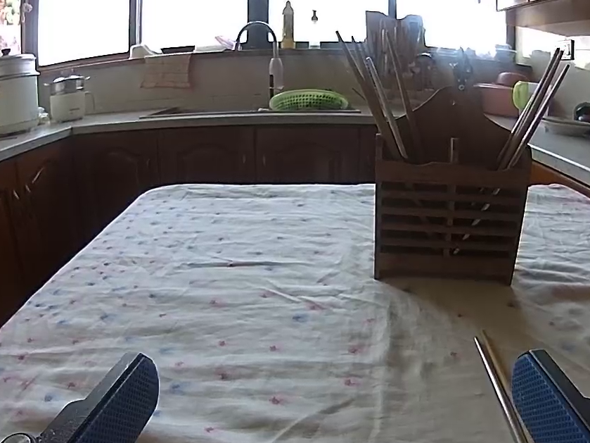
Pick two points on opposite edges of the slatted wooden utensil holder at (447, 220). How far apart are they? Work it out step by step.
True span ≈ 18.6 cm
Opposite edges: (448, 277), (456, 91)
Apparent span = √((456 − 448)² + (277 − 91)²) = 186 px
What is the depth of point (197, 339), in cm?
31.2
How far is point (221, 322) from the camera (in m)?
0.336
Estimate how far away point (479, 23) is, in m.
1.955
